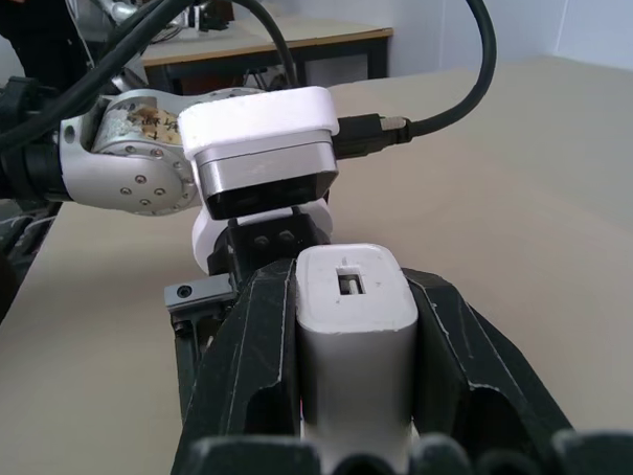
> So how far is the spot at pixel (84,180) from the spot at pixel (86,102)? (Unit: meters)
0.080 m
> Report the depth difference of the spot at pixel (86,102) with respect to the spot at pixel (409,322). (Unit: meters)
0.071 m
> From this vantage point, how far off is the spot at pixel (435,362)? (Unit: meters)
0.066 m
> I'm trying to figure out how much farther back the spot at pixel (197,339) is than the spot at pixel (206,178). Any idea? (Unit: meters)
0.044 m
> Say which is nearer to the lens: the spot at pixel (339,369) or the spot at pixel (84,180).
the spot at pixel (339,369)
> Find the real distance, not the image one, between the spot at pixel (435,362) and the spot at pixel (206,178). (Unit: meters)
0.091 m
